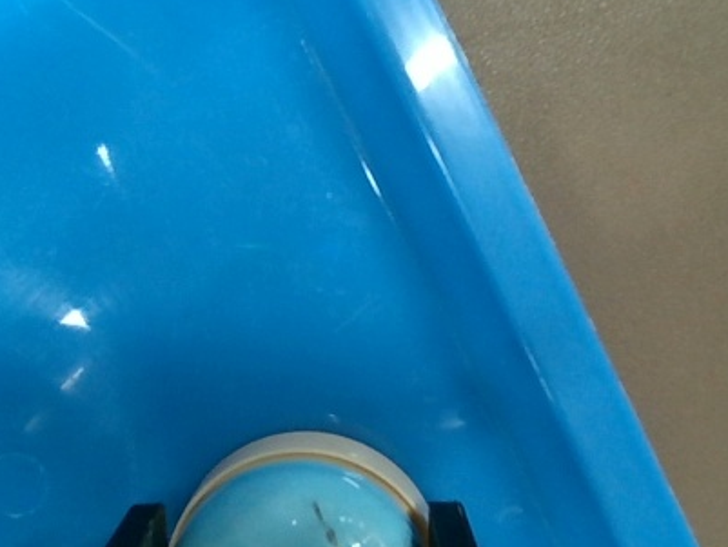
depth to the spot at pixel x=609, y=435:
14.0 cm.
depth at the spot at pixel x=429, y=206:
14.9 cm.
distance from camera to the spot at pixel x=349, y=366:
16.7 cm.
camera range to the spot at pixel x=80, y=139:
16.2 cm.
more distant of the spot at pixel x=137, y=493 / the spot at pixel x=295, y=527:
The spot at pixel x=137, y=493.
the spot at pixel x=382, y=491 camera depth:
14.4 cm.
